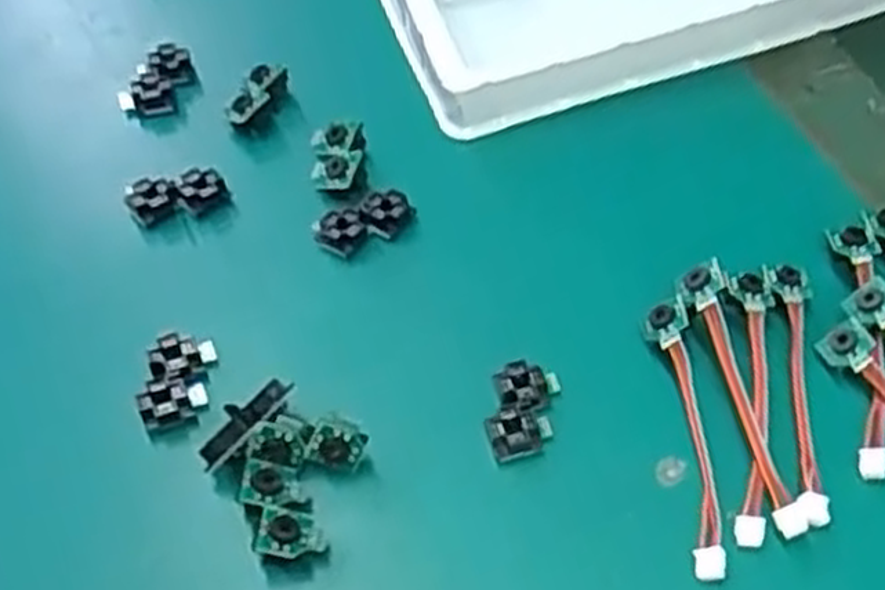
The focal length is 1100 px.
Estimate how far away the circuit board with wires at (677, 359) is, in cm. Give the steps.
Endpoints: (663, 301), (712, 584)
Real size ~ 8.3 cm
Size in pixels = sqrt((712 - 663)**2 + (584 - 301)**2) = 287 px
Depth = focal length * real size / size in pixels = 1100 * 8.3 / 287 = 31.8 cm
